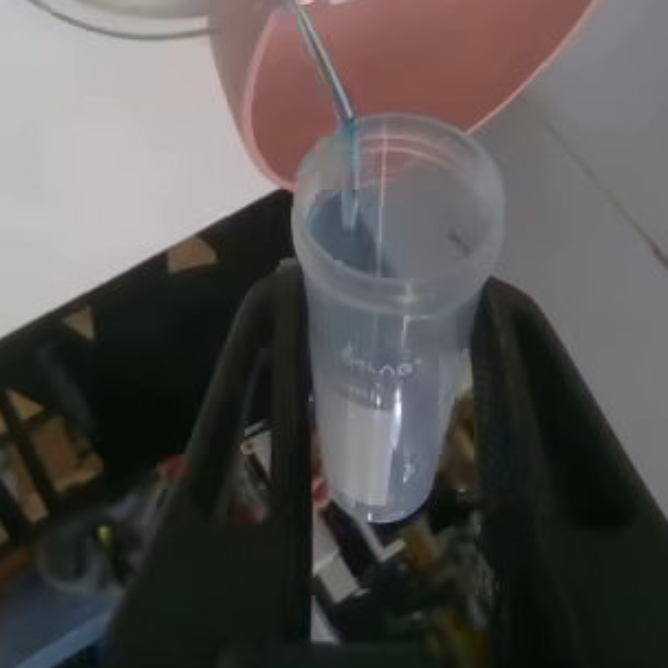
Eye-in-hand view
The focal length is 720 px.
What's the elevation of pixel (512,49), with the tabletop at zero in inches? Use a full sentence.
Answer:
Measured up from the tabletop, pixel (512,49) is at 2.4 inches.
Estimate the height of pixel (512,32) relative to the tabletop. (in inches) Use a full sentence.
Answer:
Relative to the tabletop, the height of pixel (512,32) is 2.3 inches.
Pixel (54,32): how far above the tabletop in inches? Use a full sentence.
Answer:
Measured up from the tabletop, pixel (54,32) is at 0.0 inches.
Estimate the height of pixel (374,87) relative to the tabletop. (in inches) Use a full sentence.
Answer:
Relative to the tabletop, the height of pixel (374,87) is 1.7 inches.
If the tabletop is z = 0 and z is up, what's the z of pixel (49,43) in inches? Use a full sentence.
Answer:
Pixel (49,43) is 0.0 inches above the tabletop.
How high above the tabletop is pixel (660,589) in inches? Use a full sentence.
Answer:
Pixel (660,589) is 8.3 inches above the tabletop.
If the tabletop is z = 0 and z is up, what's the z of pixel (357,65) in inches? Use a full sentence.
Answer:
Measured up from the tabletop, pixel (357,65) is at 1.3 inches.
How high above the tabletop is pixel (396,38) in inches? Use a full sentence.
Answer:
Measured up from the tabletop, pixel (396,38) is at 1.2 inches.
